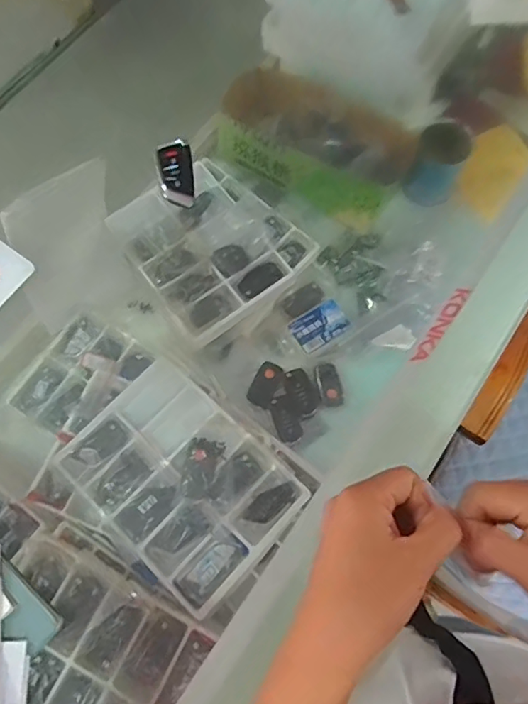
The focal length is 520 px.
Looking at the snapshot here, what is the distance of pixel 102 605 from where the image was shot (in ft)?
1.759

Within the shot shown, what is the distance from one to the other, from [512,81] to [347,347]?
2.131ft

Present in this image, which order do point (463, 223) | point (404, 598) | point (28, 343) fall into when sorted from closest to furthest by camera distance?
point (404, 598) < point (28, 343) < point (463, 223)

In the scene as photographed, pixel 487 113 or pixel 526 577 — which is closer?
pixel 526 577

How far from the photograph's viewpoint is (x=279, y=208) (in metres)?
0.797

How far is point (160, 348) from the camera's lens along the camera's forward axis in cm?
76.4

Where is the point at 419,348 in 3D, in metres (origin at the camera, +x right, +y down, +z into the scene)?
(0.143, -0.004, 0.478)

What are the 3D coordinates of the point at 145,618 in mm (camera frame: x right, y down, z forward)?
(-121, 274, 534)

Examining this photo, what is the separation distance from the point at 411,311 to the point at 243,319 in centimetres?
24.2

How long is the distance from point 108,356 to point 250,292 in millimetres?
222

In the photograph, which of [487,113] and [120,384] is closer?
[120,384]

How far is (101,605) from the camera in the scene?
0.536 metres

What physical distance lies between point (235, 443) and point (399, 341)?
0.294 metres

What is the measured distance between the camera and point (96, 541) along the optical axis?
601mm

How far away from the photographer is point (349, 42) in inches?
29.84

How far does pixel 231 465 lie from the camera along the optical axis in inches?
22.76

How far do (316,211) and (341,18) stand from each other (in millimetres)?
264

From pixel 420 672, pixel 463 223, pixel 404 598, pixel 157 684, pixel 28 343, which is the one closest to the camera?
pixel 404 598

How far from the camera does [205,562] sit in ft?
1.811

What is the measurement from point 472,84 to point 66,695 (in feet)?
3.408

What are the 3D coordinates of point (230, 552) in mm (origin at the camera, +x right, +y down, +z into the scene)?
(-36, 214, 555)

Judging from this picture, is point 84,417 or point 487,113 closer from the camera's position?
point 84,417

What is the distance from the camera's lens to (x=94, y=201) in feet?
2.423
